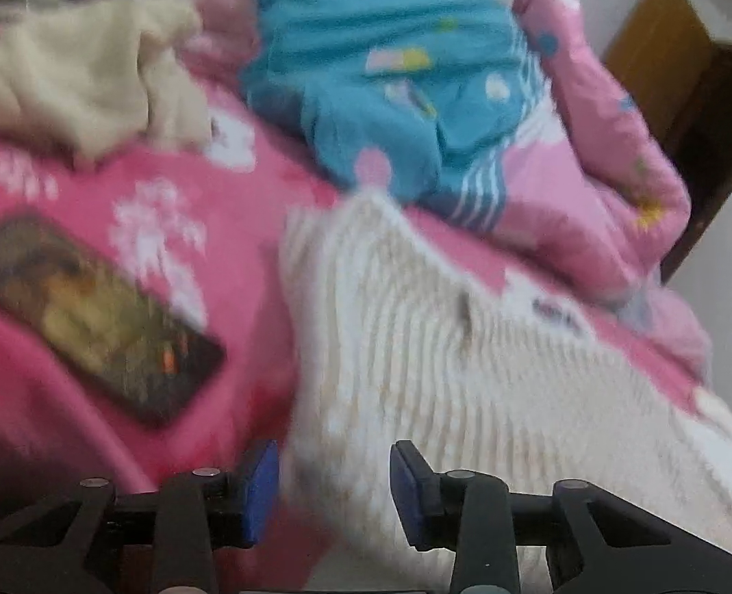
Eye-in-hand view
From where the picture was taken, the point at [709, 108] is about 225.9 centimeters away.
From where the picture was taken, the point at [78, 496] is about 8.0 centimeters away.
From where the picture was taken, the point at [27, 100] is about 25.7 centimeters away.
